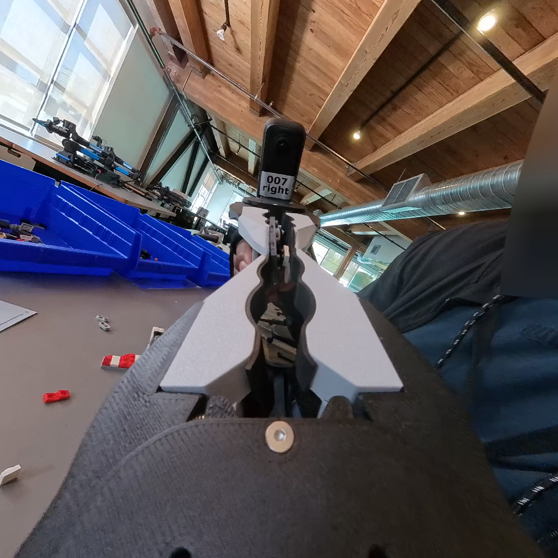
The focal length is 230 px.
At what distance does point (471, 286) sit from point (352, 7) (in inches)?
134.66

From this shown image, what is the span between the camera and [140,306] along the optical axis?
42.8 cm

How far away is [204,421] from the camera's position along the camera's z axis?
0.053m

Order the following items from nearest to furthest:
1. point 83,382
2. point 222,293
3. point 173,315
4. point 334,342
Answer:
point 334,342 → point 222,293 → point 83,382 → point 173,315

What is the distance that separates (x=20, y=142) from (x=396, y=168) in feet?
15.900

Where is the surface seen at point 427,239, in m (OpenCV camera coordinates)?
(0.233, -0.062, 0.366)

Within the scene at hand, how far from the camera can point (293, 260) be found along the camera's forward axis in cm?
12.7

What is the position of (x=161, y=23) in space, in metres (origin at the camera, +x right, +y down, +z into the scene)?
(-1.753, -3.798, 3.482)

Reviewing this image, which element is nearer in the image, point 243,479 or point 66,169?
point 243,479

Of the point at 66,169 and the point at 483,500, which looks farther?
the point at 66,169

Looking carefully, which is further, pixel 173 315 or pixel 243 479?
pixel 173 315

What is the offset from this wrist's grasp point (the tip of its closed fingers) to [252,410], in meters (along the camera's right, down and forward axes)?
(-0.036, 0.193, 0.163)

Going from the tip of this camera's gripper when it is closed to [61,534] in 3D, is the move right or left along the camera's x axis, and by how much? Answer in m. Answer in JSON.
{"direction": "left", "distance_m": 0.038}

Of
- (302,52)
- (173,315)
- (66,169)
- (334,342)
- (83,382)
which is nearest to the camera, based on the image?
(334,342)

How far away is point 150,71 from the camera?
3.974 m

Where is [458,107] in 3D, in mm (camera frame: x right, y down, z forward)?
(1905, -1818, 2489)

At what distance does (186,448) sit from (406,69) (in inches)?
148.77

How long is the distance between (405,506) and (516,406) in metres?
0.236

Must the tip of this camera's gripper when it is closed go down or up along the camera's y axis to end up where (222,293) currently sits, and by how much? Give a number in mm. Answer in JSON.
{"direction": "down", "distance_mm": 22}

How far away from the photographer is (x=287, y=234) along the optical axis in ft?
0.644

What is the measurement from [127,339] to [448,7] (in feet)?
8.230

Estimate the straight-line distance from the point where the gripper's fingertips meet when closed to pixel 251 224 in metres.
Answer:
0.048

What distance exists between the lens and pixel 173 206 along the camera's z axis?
4.907 m

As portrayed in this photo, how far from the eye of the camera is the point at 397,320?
12.54 inches

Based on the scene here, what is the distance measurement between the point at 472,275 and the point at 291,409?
301 millimetres

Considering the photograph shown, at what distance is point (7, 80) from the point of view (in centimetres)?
233.8

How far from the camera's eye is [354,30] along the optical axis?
2.491 meters
